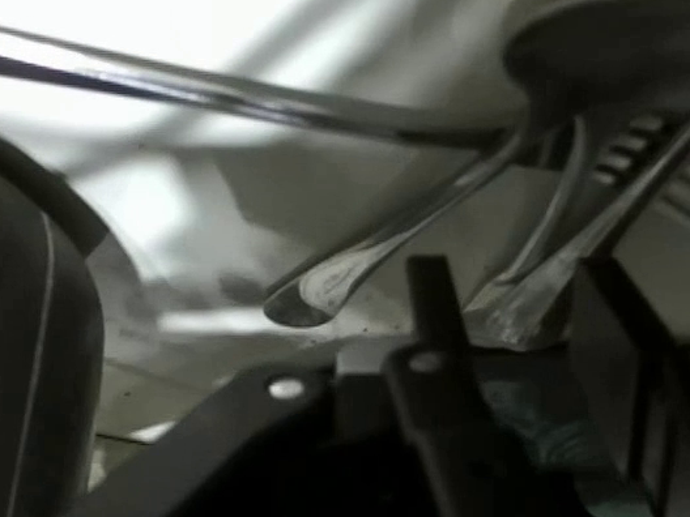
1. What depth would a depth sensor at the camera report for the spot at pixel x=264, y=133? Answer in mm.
163 mm
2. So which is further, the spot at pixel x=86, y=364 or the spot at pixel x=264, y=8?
the spot at pixel x=86, y=364
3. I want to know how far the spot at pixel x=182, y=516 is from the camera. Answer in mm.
97 mm
